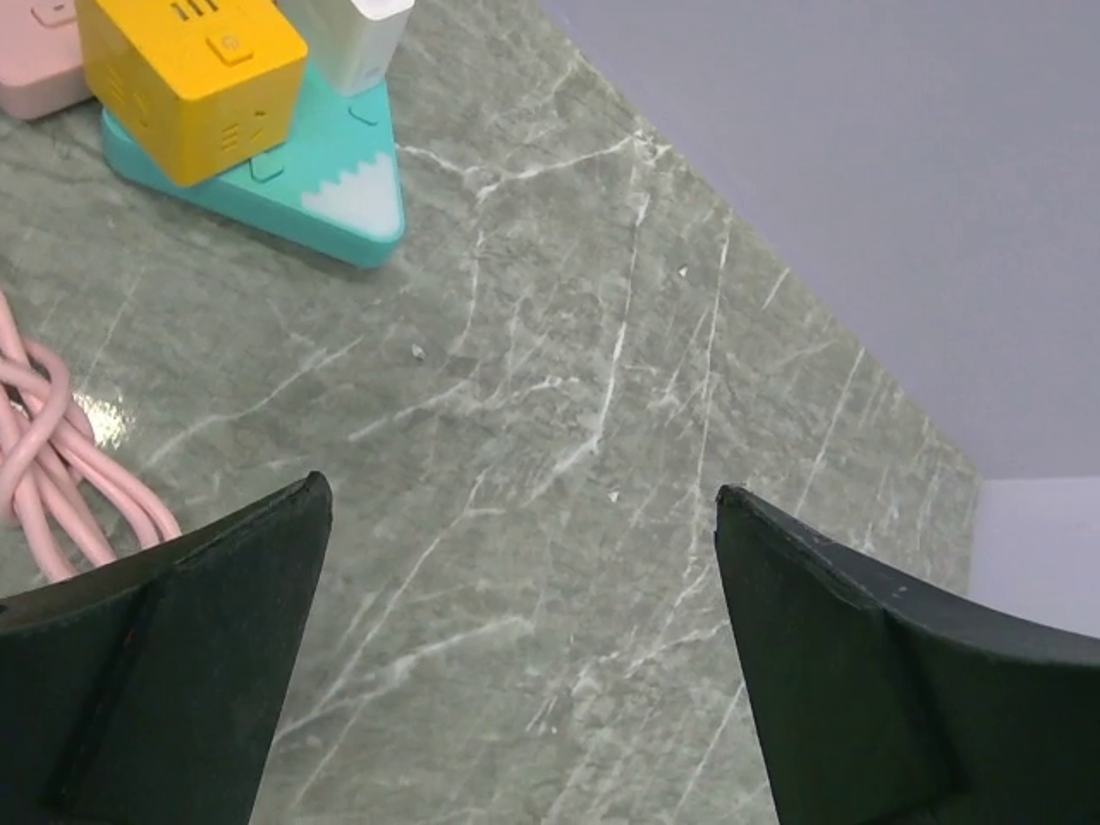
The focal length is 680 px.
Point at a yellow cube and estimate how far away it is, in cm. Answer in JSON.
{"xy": [200, 76], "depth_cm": 24.2}
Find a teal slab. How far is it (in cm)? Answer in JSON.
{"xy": [322, 189], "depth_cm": 32.1}
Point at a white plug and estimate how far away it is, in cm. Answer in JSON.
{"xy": [353, 35], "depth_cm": 30.2}
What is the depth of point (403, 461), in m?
0.383
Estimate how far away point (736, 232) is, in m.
0.596
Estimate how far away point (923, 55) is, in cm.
42.3
